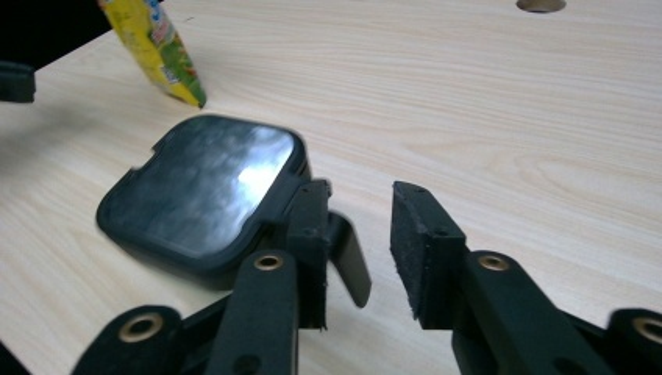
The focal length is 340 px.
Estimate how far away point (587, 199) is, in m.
0.209
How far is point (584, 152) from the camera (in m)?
0.234
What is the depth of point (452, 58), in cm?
33.1
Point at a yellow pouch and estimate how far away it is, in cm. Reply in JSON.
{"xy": [141, 24], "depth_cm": 27.1}
